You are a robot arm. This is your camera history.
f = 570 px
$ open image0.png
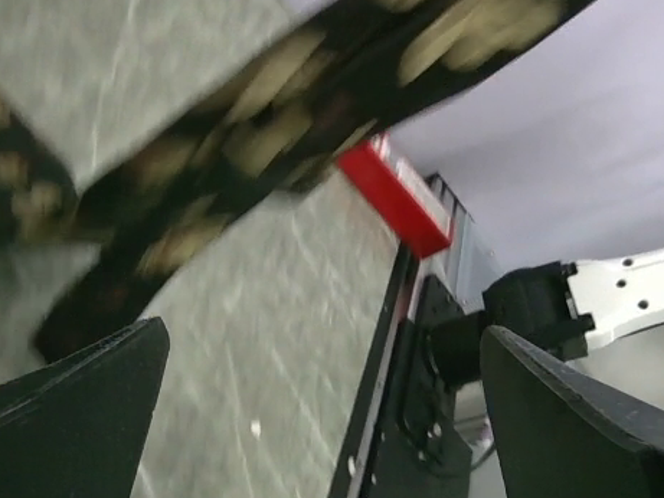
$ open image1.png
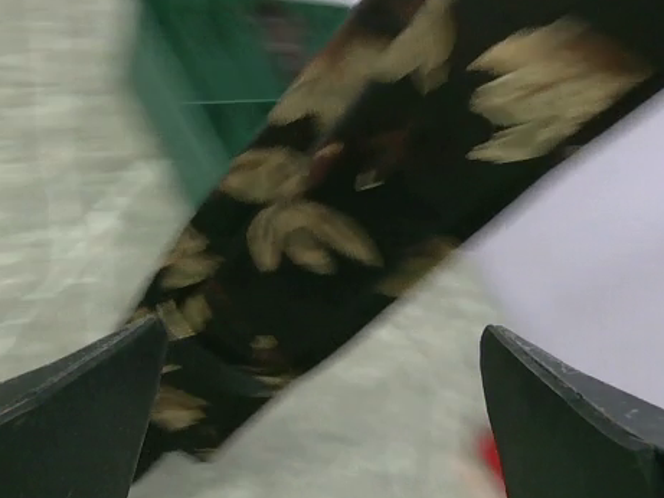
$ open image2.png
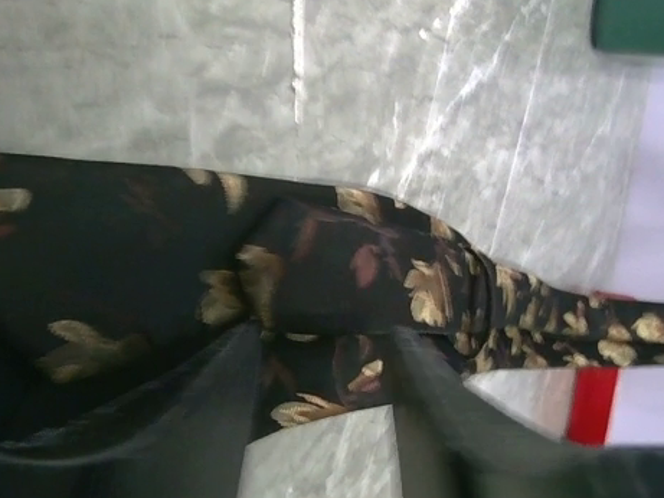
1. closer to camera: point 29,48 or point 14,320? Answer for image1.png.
Point 14,320
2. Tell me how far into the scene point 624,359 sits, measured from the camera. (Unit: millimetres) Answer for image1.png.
572 mm
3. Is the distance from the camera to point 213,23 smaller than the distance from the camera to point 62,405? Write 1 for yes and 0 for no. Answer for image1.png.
0
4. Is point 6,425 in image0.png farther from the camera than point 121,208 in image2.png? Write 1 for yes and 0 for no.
0
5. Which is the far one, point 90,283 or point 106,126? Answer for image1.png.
Point 106,126
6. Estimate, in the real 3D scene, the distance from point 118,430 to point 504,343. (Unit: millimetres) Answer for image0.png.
87 mm
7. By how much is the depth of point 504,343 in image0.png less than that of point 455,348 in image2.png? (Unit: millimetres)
111 mm
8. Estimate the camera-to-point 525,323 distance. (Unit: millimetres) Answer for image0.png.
448 mm
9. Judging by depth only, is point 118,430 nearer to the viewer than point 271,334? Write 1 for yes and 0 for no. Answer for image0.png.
1
